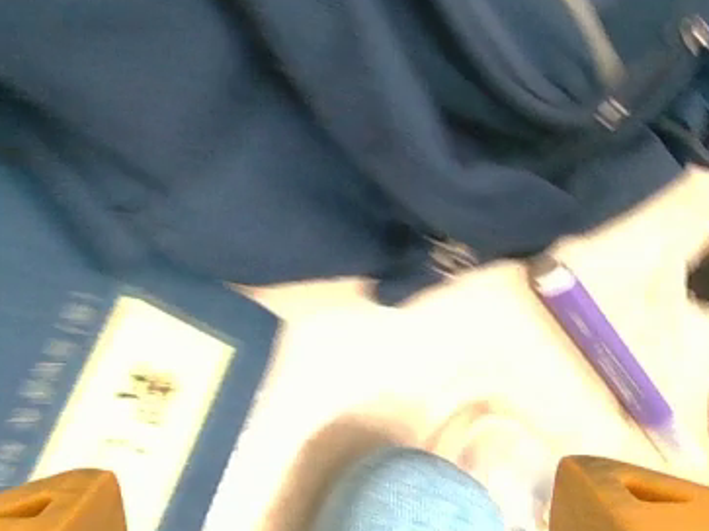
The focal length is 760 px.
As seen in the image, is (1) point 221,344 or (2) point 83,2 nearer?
(2) point 83,2

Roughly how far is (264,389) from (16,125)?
0.103 meters

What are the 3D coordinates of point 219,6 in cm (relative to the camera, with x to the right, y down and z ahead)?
(-2.6, -5.1, 14.5)

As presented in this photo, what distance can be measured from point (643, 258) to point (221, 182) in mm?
250

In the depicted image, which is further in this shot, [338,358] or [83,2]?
[338,358]

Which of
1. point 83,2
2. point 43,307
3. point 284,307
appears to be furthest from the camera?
point 284,307

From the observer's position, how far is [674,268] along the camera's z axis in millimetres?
372

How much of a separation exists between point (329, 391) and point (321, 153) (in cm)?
9.1

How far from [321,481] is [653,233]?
8.30 inches

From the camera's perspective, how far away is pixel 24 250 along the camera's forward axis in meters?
0.169

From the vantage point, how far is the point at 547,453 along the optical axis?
0.300 meters

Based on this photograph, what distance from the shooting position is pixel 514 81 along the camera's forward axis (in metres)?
0.184

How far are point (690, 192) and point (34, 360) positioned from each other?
0.328 metres

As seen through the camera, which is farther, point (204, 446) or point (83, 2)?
point (204, 446)

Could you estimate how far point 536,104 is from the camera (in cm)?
19.0

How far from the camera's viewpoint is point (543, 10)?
0.189 meters

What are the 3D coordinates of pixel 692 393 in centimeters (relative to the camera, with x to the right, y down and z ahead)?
(16.3, 6.1, 37.7)

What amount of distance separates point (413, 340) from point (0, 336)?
5.42 inches

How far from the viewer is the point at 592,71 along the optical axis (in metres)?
0.205

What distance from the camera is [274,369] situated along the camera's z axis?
0.226 meters

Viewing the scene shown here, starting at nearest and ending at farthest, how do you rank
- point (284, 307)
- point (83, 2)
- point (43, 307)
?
point (83, 2) → point (43, 307) → point (284, 307)

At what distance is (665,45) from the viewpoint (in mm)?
244

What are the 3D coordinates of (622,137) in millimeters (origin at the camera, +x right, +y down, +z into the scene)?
(83, -40, 238)
